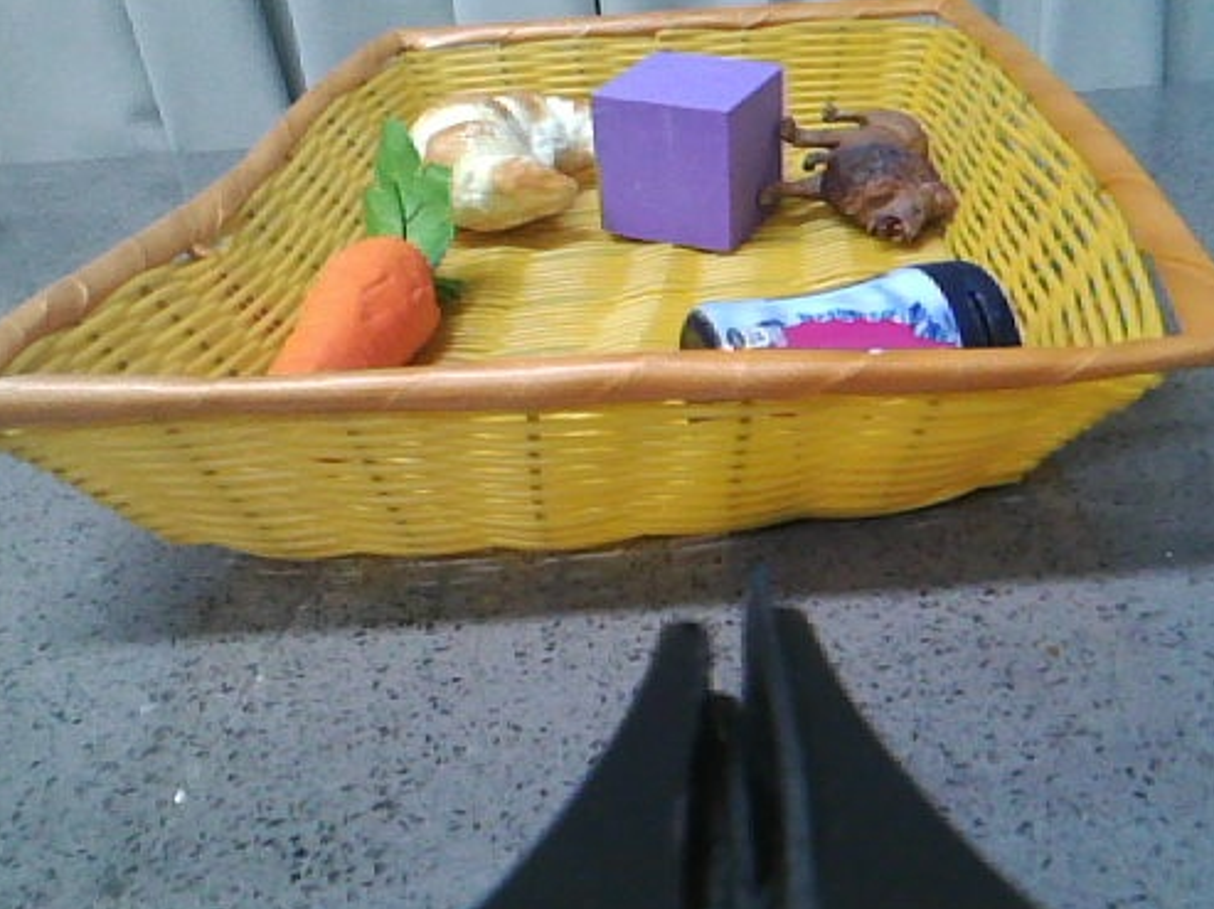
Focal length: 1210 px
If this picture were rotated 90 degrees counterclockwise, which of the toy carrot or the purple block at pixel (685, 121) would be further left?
the purple block
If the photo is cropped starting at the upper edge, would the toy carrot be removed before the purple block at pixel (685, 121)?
no
